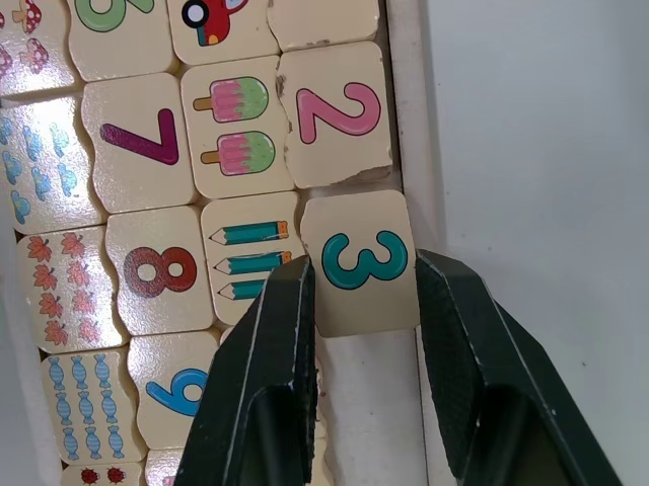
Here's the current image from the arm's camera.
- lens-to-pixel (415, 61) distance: 10.1 centimetres
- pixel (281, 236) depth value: 10.8 centimetres
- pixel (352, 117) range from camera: 10.2 centimetres
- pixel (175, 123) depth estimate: 10.6 centimetres
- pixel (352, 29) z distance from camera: 9.9 centimetres
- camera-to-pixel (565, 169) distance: 10.3 centimetres
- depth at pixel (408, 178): 10.5 centimetres
